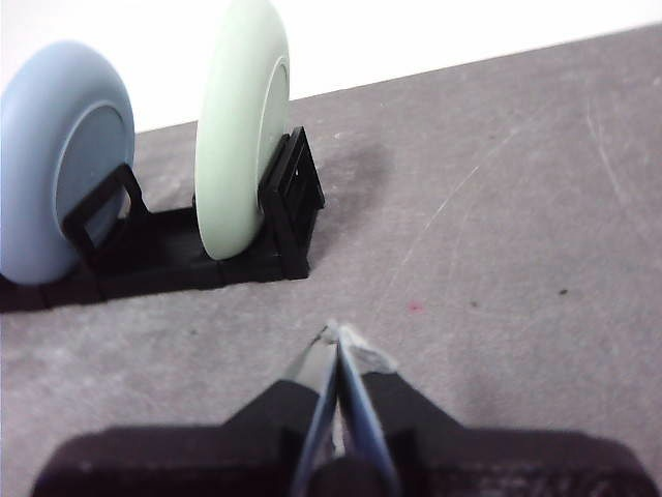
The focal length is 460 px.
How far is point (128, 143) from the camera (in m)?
0.447
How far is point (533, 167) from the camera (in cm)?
41.5
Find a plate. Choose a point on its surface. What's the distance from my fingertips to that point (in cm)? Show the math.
Where the fingertips would meet: pixel (338, 337), depth ≈ 13.4 cm
Plate: pixel (67, 116), depth ≈ 33.2 cm
Forward = object depth − fingertip depth = 33.2 − 13.4 = 19.8 cm
Right of the fingertips ≈ -19.2 cm
Down from the fingertips ≈ -11.9 cm
Distance = √(forward² + right² + down²) = √(19.8² + (-19.2)² + (-11.9)²) = 30.0 cm
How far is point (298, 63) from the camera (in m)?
0.742
